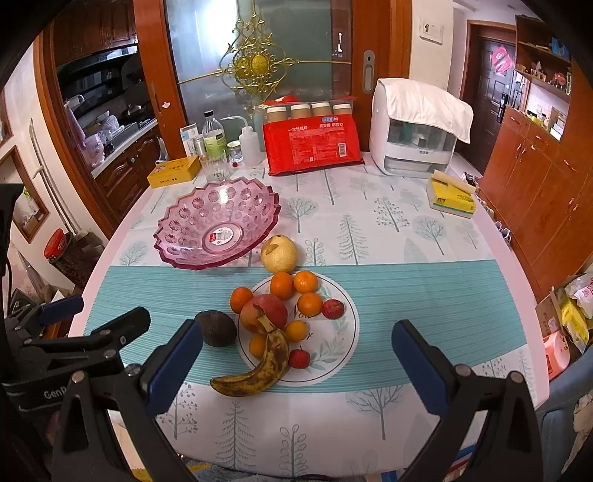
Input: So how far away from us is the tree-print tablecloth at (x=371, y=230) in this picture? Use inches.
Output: 19.0
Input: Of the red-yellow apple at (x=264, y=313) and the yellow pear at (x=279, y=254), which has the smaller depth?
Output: red-yellow apple
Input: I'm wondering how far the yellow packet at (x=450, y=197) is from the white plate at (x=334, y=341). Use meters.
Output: 0.474
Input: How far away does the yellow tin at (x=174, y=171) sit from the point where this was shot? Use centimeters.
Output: 64.0
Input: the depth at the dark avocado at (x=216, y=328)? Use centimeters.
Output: 30.6
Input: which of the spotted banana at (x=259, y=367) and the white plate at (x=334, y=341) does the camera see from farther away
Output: white plate
